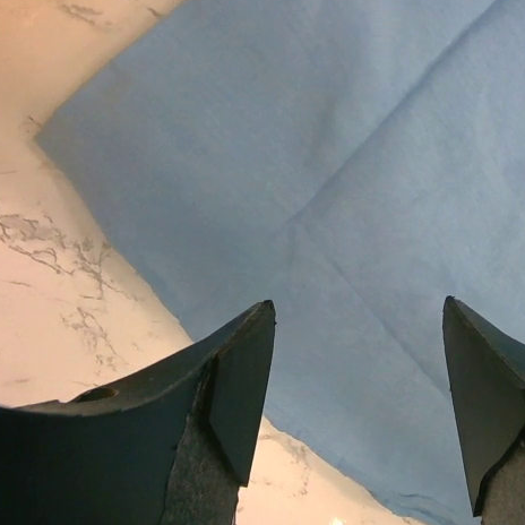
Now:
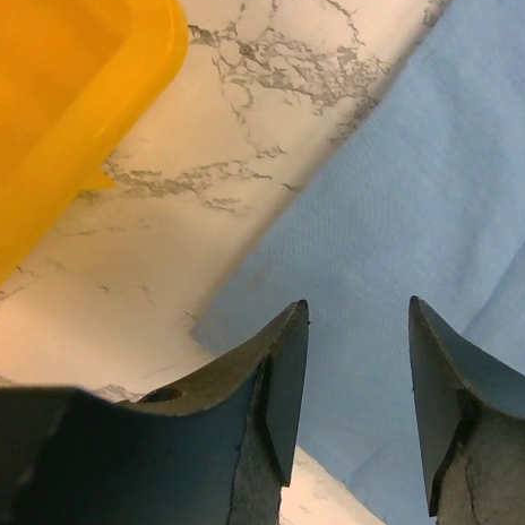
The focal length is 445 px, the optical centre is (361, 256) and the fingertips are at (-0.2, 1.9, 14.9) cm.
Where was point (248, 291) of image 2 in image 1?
[101, 106]
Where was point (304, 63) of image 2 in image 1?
out of view
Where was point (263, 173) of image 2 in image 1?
out of view
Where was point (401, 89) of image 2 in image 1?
out of view
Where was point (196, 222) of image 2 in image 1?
[50, 24]
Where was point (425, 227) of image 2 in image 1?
[289, 86]
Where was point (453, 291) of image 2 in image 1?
[308, 154]
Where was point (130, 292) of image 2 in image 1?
out of view
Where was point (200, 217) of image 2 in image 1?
[56, 21]
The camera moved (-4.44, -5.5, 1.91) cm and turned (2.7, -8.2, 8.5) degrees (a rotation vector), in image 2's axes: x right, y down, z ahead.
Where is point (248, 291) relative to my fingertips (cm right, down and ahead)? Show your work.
Match in image 1: (101, 106)
Lens distortion: small
Without the rotation = (101, 106) rotated by (-2.7, 8.2, -8.5) degrees = (167, 171)
Parallax in y = 171 - 291 = -120 px
Pixels from centre = 171 - 256 = -85 px
Depth = (focal length × move down - pixels from centre × move ahead) / parallax = (445 × (-5.5) - (-85) × 1.91) / (-120) = (-2447.5 - (-162.35)) / (-120) = -2285.15 / (-120) = 19.0 cm
Right of the camera = (x - centre x) × depth / focal length = (248 - 361) × 19.0 / 445 = -4.8 cm
Down from the camera = (y - centre y) × depth / focal length = (291 - 256) × 19.0 / 445 = 1.5 cm
Offset = (right, down, depth) - fingertips = (-4.8, 1.5, 19.0) - (-0.2, 1.9, 14.9) = (-4.6, -0.4, 4.1) cm
Between the fingers? no
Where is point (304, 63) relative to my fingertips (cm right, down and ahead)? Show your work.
Match in image 1: out of view, so can't triangulate
Estimated depth ≈ 17.8 cm
Right of the camera = (x - centre x) × depth / focal length = (304 - 361) × 17.8 / 445 = -2.3 cm
Down from the camera = (y - centre y) × depth / focal length = (63 - 256) × 17.8 / 445 = -7.7 cm
Offset = (right, down, depth) - fingertips = (-2.3, -7.7, 17.8) - (-0.2, 1.9, 14.9) = (-2.1, -9.6, 2.9) cm
Between the fingers? no
